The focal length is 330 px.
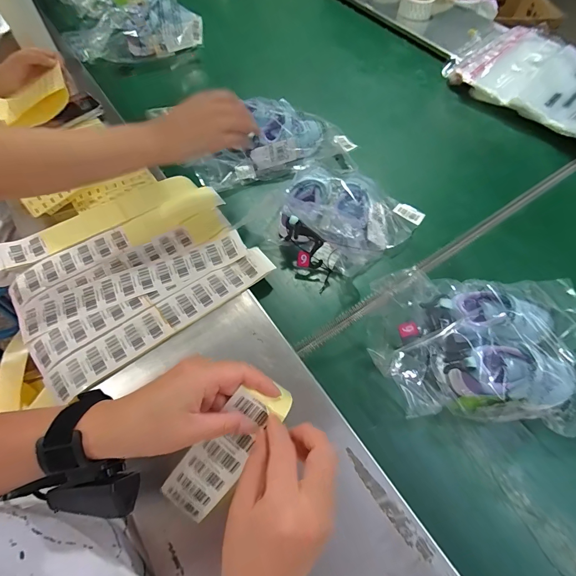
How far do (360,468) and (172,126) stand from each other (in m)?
0.471

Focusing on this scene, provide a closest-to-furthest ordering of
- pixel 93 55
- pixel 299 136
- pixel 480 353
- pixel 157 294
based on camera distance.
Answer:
1. pixel 480 353
2. pixel 157 294
3. pixel 299 136
4. pixel 93 55

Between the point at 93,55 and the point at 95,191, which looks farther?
the point at 93,55

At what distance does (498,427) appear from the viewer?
1.354 ft

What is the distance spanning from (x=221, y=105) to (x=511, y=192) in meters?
0.612

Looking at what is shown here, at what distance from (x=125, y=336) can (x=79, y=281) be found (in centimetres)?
11.5

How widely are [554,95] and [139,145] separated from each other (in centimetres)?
82.2

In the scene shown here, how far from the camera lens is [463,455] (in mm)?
398

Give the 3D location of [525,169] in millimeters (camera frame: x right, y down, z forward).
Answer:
(498, -248, 687)

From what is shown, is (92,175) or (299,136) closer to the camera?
(92,175)

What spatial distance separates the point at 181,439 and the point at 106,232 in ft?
1.222

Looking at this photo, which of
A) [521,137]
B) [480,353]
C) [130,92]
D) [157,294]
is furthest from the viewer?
[130,92]

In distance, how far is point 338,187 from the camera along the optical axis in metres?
0.515

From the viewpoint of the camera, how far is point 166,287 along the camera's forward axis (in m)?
0.462

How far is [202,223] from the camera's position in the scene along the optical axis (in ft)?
1.700

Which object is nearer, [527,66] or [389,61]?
[527,66]

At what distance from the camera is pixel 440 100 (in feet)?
2.452

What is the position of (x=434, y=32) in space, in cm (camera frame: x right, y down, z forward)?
(40.5, -70.6, 90.7)

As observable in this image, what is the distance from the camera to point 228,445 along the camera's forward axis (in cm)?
30.0

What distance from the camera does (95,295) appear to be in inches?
17.74

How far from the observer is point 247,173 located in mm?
610

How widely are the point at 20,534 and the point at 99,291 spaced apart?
0.905 ft

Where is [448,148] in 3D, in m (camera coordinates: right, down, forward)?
(0.353, -0.306, 0.723)
